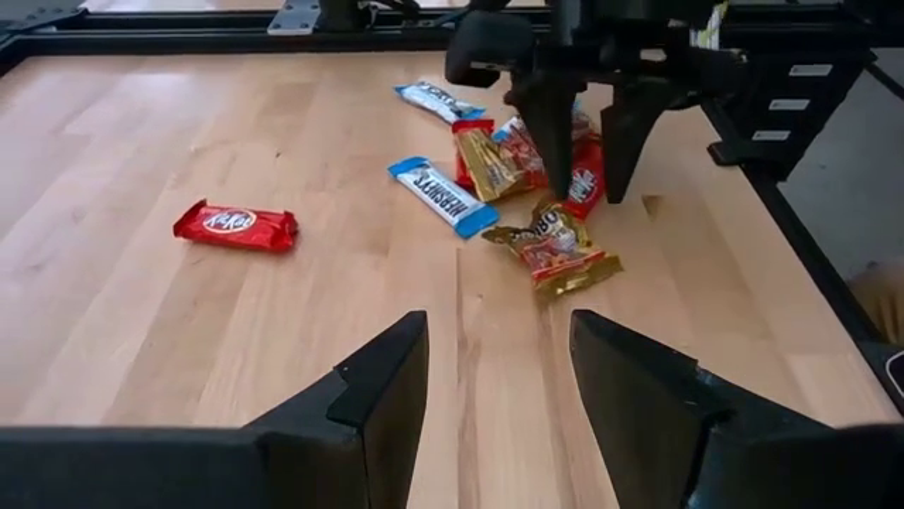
Estimate the physical length of the red candy bar located at (233,226) from the picture. A rough figure will do. Answer: Around 8 cm.
